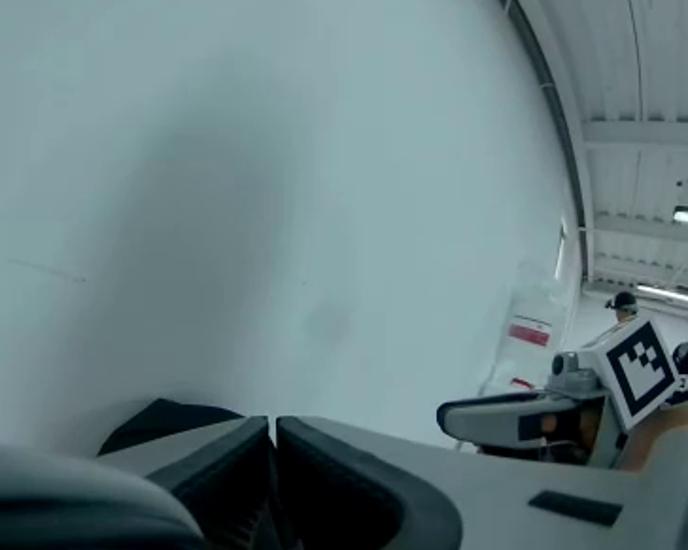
Q1. Between point (363, 199) and point (475, 261), how much farther out is the latter?
A1. Roughly 16.5 inches

Q2. How far does the camera sit from point (524, 193)?
A2. Roughly 52.6 inches

Q3. What is the depth value of point (27, 307)?
A3. Roughly 7.6 inches

Q4. Which one is less deep in the scene, point (403, 242) or point (507, 174)?
A4. Point (403, 242)

Q5. how far away is point (507, 174) from point (475, 261)
A5. Roughly 17.8 inches

